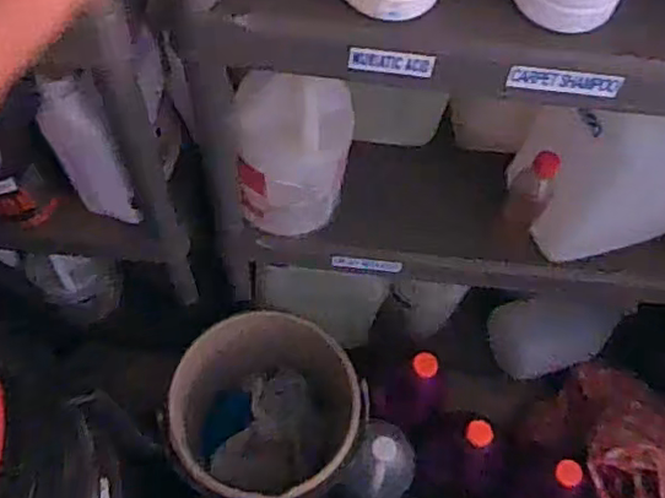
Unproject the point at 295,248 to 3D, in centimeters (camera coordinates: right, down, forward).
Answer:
(-6.8, -0.1, 123.2)

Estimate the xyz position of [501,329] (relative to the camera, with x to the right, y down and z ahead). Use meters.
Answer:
(0.326, 0.155, 1.331)

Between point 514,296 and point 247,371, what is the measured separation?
537mm

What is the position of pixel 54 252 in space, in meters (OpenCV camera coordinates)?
(-0.477, 0.005, 1.161)

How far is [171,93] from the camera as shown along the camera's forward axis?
0.88 metres

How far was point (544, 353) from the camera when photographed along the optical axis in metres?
1.33

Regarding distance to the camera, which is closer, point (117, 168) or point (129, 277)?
point (117, 168)

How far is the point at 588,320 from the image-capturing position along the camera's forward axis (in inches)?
51.36

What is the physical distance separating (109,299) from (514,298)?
774mm

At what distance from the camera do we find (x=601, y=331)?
1.30 meters

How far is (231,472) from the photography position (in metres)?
1.30

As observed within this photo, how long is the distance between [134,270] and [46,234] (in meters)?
0.22

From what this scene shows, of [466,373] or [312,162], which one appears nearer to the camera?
[312,162]

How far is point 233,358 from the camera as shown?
1.33 metres

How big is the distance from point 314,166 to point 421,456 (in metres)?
0.63

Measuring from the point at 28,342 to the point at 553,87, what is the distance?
97.2 centimetres

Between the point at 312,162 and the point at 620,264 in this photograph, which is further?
the point at 620,264

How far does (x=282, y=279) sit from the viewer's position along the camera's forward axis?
1246mm

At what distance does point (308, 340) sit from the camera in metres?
1.36

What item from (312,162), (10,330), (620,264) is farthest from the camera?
(620,264)

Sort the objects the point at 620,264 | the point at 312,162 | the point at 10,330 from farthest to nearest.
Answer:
the point at 620,264 → the point at 10,330 → the point at 312,162

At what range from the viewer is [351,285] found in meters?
1.28

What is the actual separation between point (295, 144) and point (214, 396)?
0.66 m
